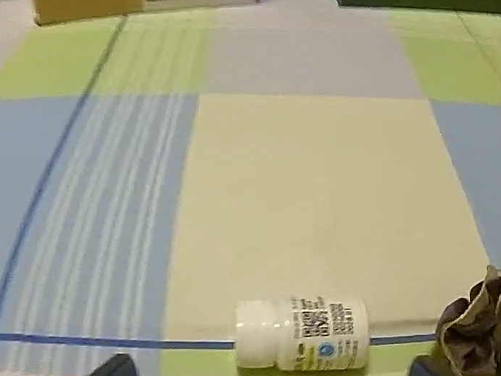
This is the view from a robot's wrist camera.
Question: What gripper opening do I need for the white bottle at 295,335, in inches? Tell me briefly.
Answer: The estimated width of the white bottle at 295,335 is 1.0 in.

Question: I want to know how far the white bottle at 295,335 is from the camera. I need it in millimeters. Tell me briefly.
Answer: The distance between the lens and the white bottle at 295,335 is 183 mm.

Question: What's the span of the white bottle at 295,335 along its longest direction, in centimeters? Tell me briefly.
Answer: The longest visible dimension of the white bottle at 295,335 is 4.6 cm.

